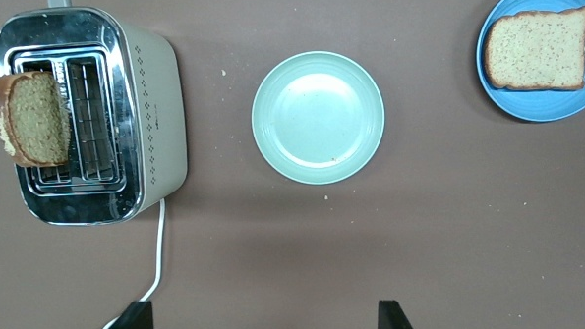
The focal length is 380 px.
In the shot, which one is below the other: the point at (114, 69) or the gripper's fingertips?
In the shot, the gripper's fingertips are below the point at (114, 69).
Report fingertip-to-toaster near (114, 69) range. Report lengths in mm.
358 mm, roughly.
